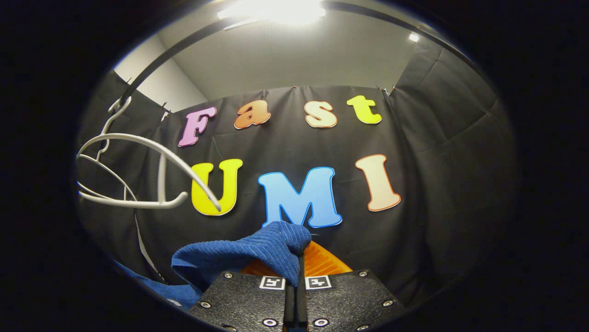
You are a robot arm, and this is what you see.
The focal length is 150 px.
Assess if point (260, 193) is at a larger distance from the camera than point (316, 116).
1. No
2. Yes
1
dist point (310, 122) to point (224, 171)?
1. 24.6 cm
2. 52.8 cm
3. 11.5 cm
2
How much farther from the viewer is point (310, 122) than point (303, 175)?
1. 33.2 cm
2. 10.4 cm
3. 15.3 cm
4. 22.6 cm
2
Let me know whether point (338, 71) is farther from the camera than 100 cm.
1. No
2. Yes
2
How far is point (260, 193) from point (316, 116)?
1. 13.0 cm
2. 54.4 cm
3. 26.6 cm
2
Point (234, 126) or point (224, 171): which one is nearer the camera?
1. point (224, 171)
2. point (234, 126)
1
